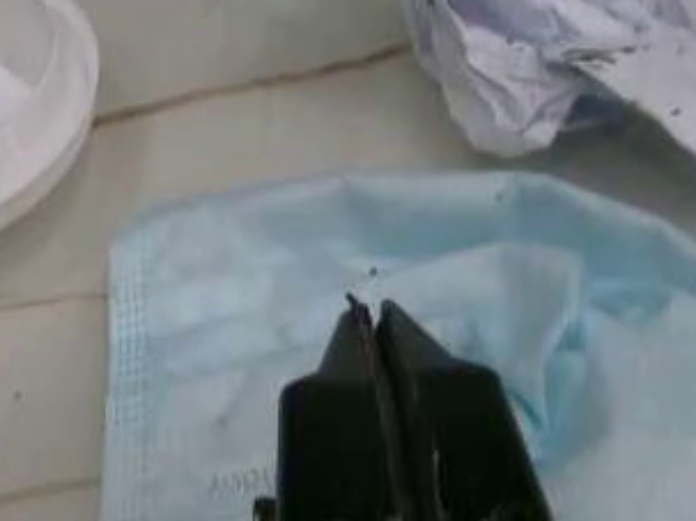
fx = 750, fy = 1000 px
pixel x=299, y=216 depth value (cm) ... 18
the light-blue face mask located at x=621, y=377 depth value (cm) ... 15
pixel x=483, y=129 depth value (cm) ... 20
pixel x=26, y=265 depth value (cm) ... 18
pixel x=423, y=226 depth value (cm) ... 18
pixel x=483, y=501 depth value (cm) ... 10
